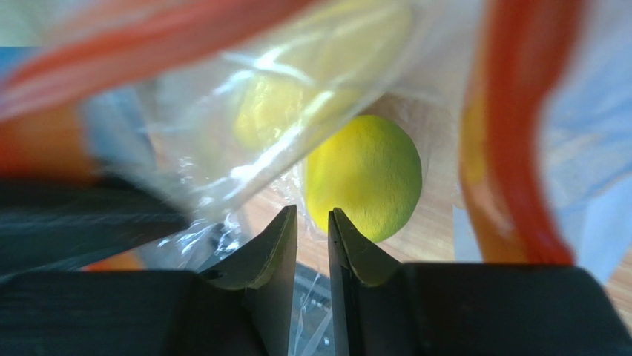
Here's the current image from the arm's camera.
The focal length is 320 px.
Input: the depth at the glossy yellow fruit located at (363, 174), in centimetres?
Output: In camera coordinates, the glossy yellow fruit located at (363, 174) has a depth of 18.8 cm.
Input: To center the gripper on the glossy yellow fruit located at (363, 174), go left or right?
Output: From the hand's current position, the glossy yellow fruit located at (363, 174) is to the right.
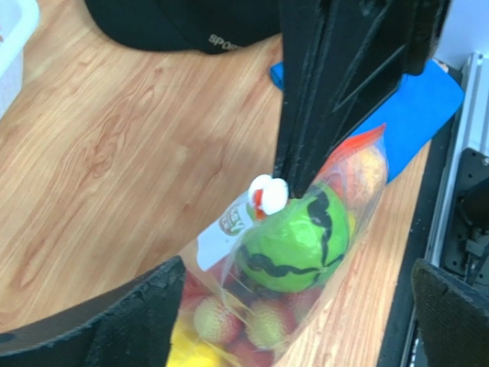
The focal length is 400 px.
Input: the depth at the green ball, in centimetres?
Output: In camera coordinates, the green ball has a depth of 17.4 cm.
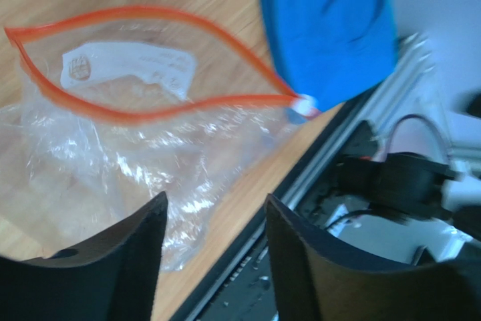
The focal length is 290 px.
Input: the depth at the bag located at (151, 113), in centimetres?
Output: In camera coordinates, the bag has a depth of 30.4 cm.
